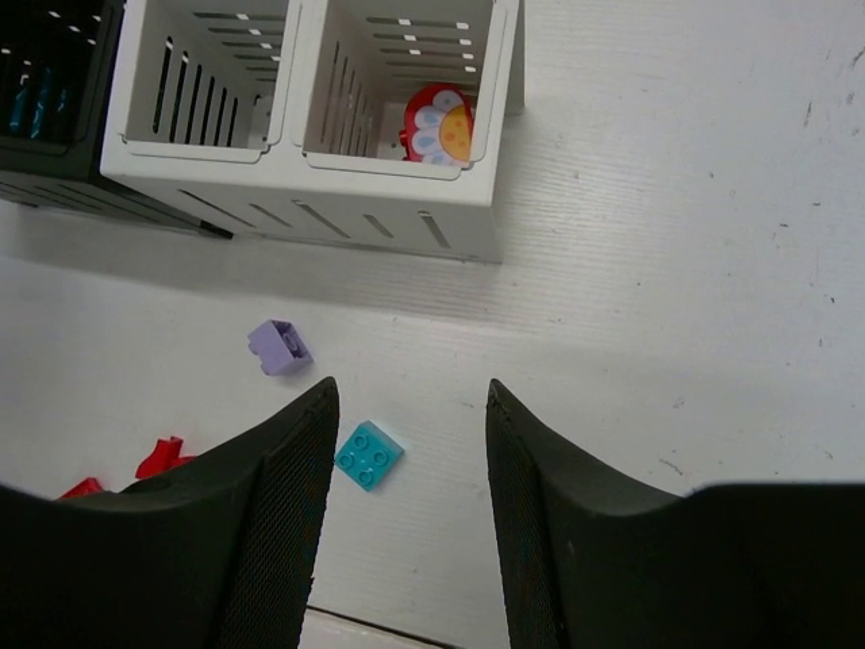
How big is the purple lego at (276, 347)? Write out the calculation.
True size ~ 3.5 cm
Endpoints: (263, 325), (291, 371)
Size in the image = sqrt((291 - 263)**2 + (371 - 325)**2) = 54 px
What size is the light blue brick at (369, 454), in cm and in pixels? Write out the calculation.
True size ~ 3.4 cm
Endpoints: (351, 476), (385, 435)
Size in the image = sqrt((385 - 351)**2 + (476 - 435)**2) = 53 px
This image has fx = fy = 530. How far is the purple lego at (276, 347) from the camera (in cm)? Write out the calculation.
Distance = focal length * true size / size in the image = 530 * 3.5 / 54 = 34.4 cm
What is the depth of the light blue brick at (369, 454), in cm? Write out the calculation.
Distance = focal length * true size / size in the image = 530 * 3.4 / 53 = 34.0 cm
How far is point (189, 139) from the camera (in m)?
0.296
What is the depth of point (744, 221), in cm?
32.3
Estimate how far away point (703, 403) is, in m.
0.322
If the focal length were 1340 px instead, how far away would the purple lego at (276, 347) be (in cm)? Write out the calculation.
Distance = focal length * true size / size in the image = 1340 * 3.5 / 54 = 86.9 cm
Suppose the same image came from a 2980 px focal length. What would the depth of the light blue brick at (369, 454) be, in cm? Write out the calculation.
Distance = focal length * true size / size in the image = 2980 * 3.4 / 53 = 191.2 cm
